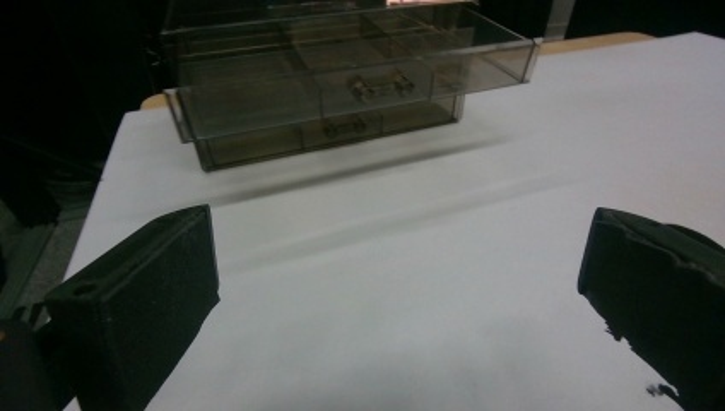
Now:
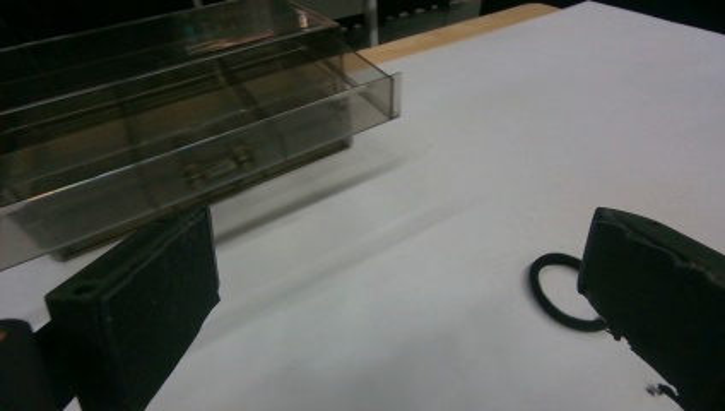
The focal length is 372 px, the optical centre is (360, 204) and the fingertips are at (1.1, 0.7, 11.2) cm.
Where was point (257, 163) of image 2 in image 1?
[413, 91]
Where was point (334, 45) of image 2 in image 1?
[468, 17]
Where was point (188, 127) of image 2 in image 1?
[349, 61]
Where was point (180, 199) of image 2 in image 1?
[343, 112]
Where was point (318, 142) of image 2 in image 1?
[455, 92]
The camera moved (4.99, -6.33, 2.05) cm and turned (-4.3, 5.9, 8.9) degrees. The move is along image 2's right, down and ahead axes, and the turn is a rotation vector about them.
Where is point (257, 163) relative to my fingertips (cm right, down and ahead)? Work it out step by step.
In image 1: (413, 91)
Lens distortion: small
Corrected for the turn = (413, 91) rotated by (4.3, -5.9, -8.9) degrees = (355, 57)
Disparity in y = 57 − 163 = -106 px
Pixels from centre = 57 − 204 = -147 px
Depth = (focal length × move down − pixels from centre × move ahead) ÷ disparity = (372 × (-6.33) − (-147) × 2.05) ÷ (-106) = (-2354.76 − (-301.35)) ÷ (-106) = -2053.41 ÷ (-106) = 19.4 cm
Right of the camera = (x − centre x) × depth ÷ focal length = (257 − 360) × 19.4 ÷ 372 = -5.4 cm
Down from the camera = (y − centre y) × depth ÷ focal length = (163 − 204) × 19.4 ÷ 372 = -2.1 cm
From the fingertips = (right, down, depth) − fingertips = (-5.4, -2.1, 19.4) − (1.1, 0.7, 11.2) = (-6.5, -2.8, 8.2) cm
Between the fingers? no
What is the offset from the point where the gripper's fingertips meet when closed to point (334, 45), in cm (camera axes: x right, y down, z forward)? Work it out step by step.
In image 1: (468, 17)
Lens distortion: small
Corrected for the turn = (468, 17) rotated by (4.3, -5.9, -8.9) degrees = (399, -27)
Disparity in y = -27 − 45 = -72 px
Pixels from centre = -27 − 204 = -231 px
Depth = (focal length × move down − pixels from centre × move ahead) ÷ disparity = (372 × (-6.33) − (-231) × 2.05) ÷ (-72) = (-2354.76 − (-473.55)) ÷ (-72) = -1881.21 ÷ (-72) = 26.1 cm
Right of the camera ≈ -1.9 cm
Down from the camera ≈ -11.3 cm
From the fingertips = (right, down, depth) − fingertips = (-1.9, -11.3, 26.1) − (1.1, 0.7, 11.2) = (-3.0, -12.0, 14.9) cm
Between the fingers? no
